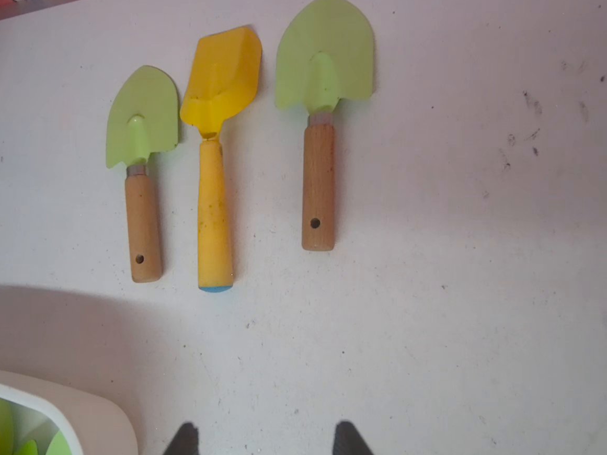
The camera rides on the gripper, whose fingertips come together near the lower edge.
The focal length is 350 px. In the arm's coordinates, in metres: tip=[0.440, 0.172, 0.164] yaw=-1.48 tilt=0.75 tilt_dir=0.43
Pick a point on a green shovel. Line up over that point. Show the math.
Green shovel: pixel (328, 41)
Going straight down, the gripper lands at: (331, 378)
Gap right in the picture: about 0.008 m
Gap up in the picture: about 0.222 m
Picture right, in the arm's axes = (cos(yaw), sin(yaw)) = (cos(-1.48), sin(-1.48)) = (0.091, -0.996)
Picture up, in the arm's axes = (-sin(yaw), cos(yaw)) = (0.996, 0.091)
Move = gap right * picture right + gap up * picture up = 0.008 * (0.091, -0.996) + 0.222 * (0.996, 0.091) = (0.222, 0.012) m
New position = tip + move = (0.440, 0.172) + (0.222, 0.012) = (0.662, 0.184) m
Distance to move = sqrt(0.222^2 + 0.012^2) = 0.222 m
Already lined up (within 0.02 m)? 0.222 >= 0.02, so no
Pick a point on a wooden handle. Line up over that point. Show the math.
Wooden handle: pixel (139, 189)
Going straight down, the gripper lands at: (331, 378)
Gap right in the picture: about -0.142 m
Gap up in the picture: about 0.128 m
Picture right, in the arm's axes = (cos(yaw), sin(yaw)) = (cos(-1.48), sin(-1.48)) = (0.091, -0.996)
Picture up, in the arm's axes = (-sin(yaw), cos(yaw)) = (0.996, 0.091)
Move = gap right * picture right + gap up * picture up = -0.142 * (0.091, -0.996) + 0.128 * (0.996, 0.091) = (0.115, 0.153) m
New position = tip + move = (0.440, 0.172) + (0.115, 0.153) = (0.555, 0.325) m
Distance to move = sqrt(0.115^2 + 0.153^2) = 0.191 m
Already lined up (within 0.02 m)? 0.191 >= 0.02, so no
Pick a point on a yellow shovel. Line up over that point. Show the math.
Yellow shovel: pixel (223, 84)
Going straight down, the gripper lands at: (331, 378)
Gap right in the picture: about -0.069 m
Gap up in the picture: about 0.195 m
Picture right, in the arm's axes = (cos(yaw), sin(yaw)) = (cos(-1.48), sin(-1.48)) = (0.091, -0.996)
Picture up, in the arm's axes = (-sin(yaw), cos(yaw)) = (0.996, 0.091)
Move = gap right * picture right + gap up * picture up = -0.069 * (0.091, -0.996) + 0.195 * (0.996, 0.091) = (0.188, 0.086) m
New position = tip + move = (0.440, 0.172) + (0.188, 0.086) = (0.628, 0.258) m
Distance to move = sqrt(0.188^2 + 0.086^2) = 0.207 m
Already lined up (within 0.02 m)? 0.207 >= 0.02, so no
